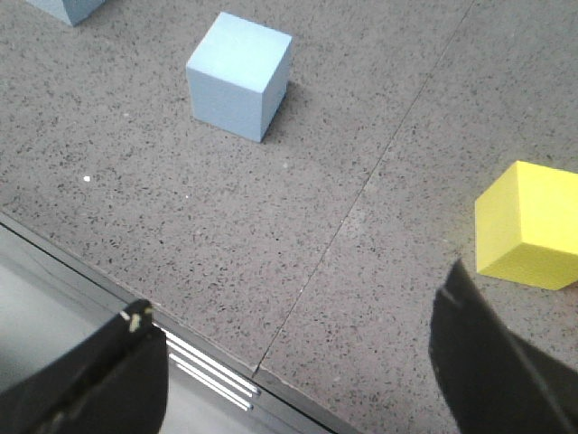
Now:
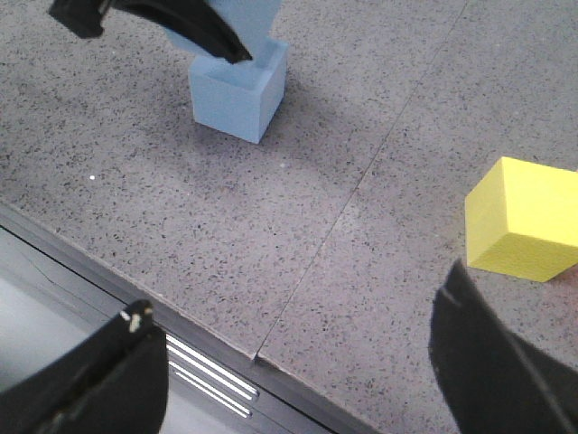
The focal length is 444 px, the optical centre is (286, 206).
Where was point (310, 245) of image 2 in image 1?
[313, 251]
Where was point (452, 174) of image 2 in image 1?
[463, 174]
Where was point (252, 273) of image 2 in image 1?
[253, 281]
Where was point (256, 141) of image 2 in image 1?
[257, 139]
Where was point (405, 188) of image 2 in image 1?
[413, 190]
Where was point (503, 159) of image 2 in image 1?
[518, 164]
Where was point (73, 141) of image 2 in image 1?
[66, 140]
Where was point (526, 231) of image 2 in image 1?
[541, 242]
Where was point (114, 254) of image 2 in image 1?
[110, 261]
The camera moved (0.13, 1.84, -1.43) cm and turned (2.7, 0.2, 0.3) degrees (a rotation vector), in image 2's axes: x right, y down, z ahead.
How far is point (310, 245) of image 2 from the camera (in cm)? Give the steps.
In image 1: (313, 251)
Lens distortion: small
Corrected for the turn = (313, 251) rotated by (-2.7, -0.2, -0.3) degrees = (312, 272)
Shift in y = 272 - 245 = 27 px
Pixels from centre = 272 - 206 = 66 px
Depth = (focal length × move down - pixels from centre × move ahead) / shift = (444 × 1.84 - 66 × (-1.43)) / 27 = (816.96 - (-94.38)) / 27 = 911.34 / 27 = 33.8 cm
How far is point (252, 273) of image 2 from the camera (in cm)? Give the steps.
In image 1: (253, 281)
Lens distortion: small
Corrected for the turn = (253, 281) rotated by (-2.7, -0.2, -0.3) degrees = (252, 303)
Shift in y = 303 - 273 = 30 px
Pixels from centre = 303 - 206 = 97 px
Depth = (focal length × move down - pixels from centre × move ahead) / shift = (444 × 1.84 - 97 × (-1.43)) / 30 = (816.96 - (-138.71)) / 30 = 955.67 / 30 = 31.9 cm
